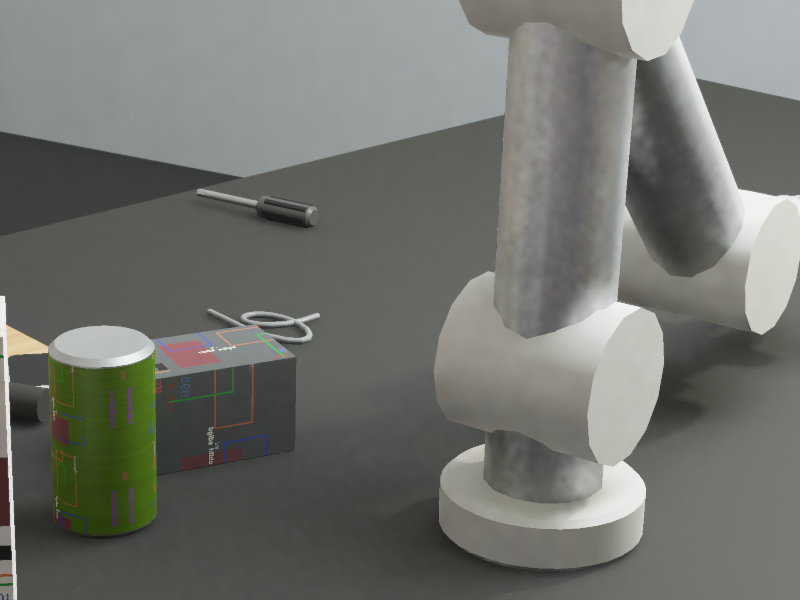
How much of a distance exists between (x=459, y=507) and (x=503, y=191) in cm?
20.1

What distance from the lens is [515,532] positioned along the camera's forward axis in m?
1.18

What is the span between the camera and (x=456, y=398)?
3.934 feet

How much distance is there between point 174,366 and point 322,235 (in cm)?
53.6

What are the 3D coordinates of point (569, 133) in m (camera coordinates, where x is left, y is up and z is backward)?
(-0.099, 0.097, -1.123)

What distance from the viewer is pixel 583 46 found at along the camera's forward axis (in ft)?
3.63

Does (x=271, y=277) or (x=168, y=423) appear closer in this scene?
(x=168, y=423)

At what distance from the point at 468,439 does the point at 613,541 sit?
0.21 m

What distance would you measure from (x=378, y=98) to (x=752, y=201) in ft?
8.69

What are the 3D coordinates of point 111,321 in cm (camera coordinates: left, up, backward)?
(23.7, -1.8, -158.2)

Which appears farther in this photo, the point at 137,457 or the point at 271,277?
the point at 271,277

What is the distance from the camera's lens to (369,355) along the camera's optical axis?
1.53m

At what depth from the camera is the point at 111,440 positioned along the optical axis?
3.893ft

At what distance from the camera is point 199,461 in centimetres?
131.5

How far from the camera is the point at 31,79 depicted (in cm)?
443.1

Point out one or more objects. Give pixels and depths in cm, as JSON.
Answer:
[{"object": "can", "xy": [103, 431], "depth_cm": 118.4}, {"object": "box", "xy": [222, 398], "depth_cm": 130.8}]

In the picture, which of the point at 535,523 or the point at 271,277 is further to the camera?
the point at 271,277

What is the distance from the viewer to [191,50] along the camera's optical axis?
418.9 centimetres
